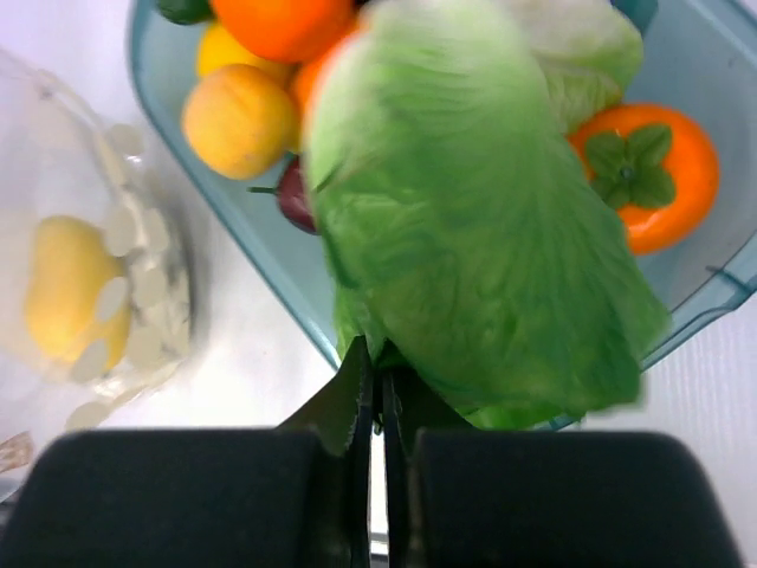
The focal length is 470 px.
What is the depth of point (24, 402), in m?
0.250
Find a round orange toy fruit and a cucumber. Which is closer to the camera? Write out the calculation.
Round orange toy fruit: at (651, 160), depth ≈ 22.5 cm
Cucumber: at (182, 17), depth ≈ 27.6 cm
Depths: 22.5 < 27.6
Closer: round orange toy fruit
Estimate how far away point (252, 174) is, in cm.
28.0
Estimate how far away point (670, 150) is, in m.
0.221
